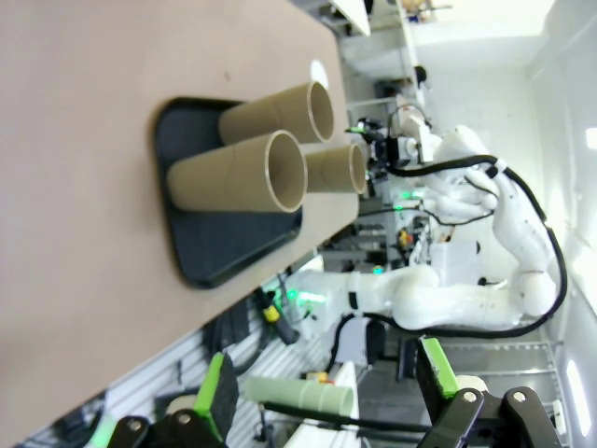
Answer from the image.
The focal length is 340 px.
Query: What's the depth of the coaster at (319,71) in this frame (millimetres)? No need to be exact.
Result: 832 millimeters
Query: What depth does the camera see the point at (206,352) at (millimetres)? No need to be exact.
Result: 653 millimeters
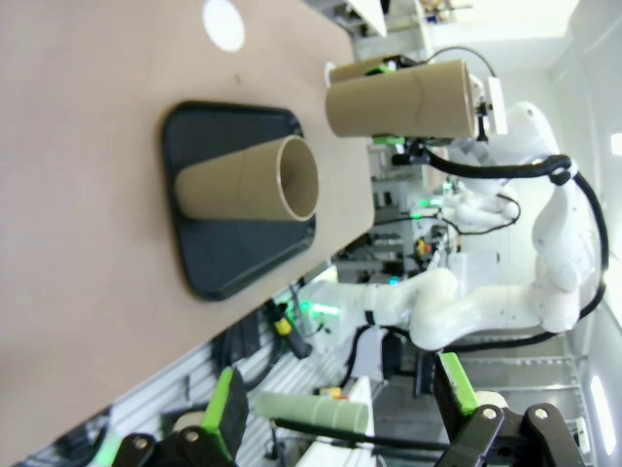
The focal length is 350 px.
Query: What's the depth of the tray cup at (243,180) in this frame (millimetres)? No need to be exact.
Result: 337 millimeters
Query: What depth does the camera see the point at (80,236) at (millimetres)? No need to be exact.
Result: 293 millimeters
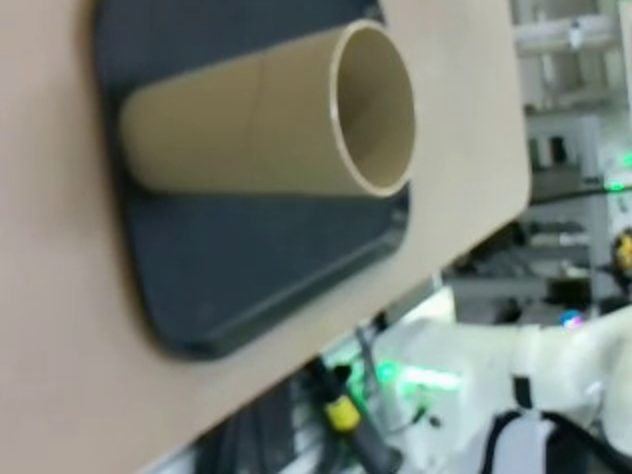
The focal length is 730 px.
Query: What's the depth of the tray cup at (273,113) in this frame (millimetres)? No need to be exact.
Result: 338 millimeters
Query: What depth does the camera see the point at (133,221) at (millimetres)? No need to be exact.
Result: 417 millimeters
